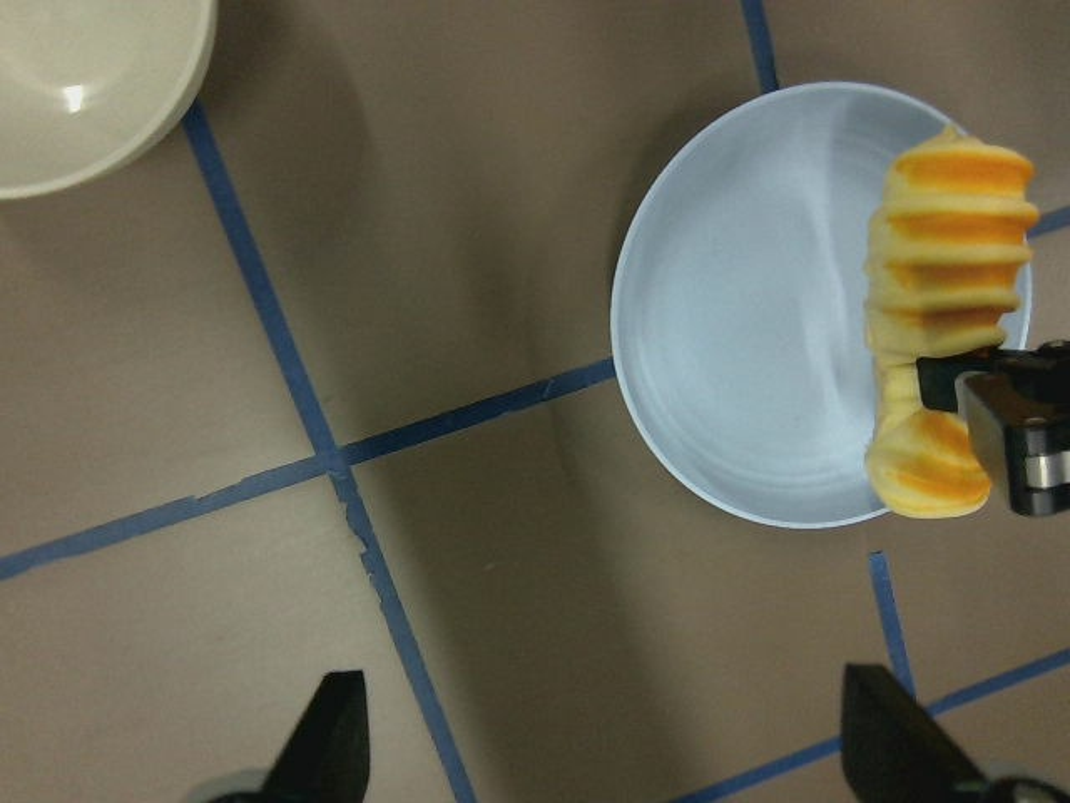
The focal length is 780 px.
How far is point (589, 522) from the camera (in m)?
0.378
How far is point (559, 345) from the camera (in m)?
0.360
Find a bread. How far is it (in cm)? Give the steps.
Pixel: (948, 226)
Edges: (902, 514), (968, 137)
Size in pixels = √((968 - 902)² + (514 - 137)²) = 383 px
Actual size ≈ 13.8 cm
Depth = focal length · actual size / size in pixels = 780 · 13.8 / 383 = 28.1 cm
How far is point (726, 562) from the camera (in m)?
0.393
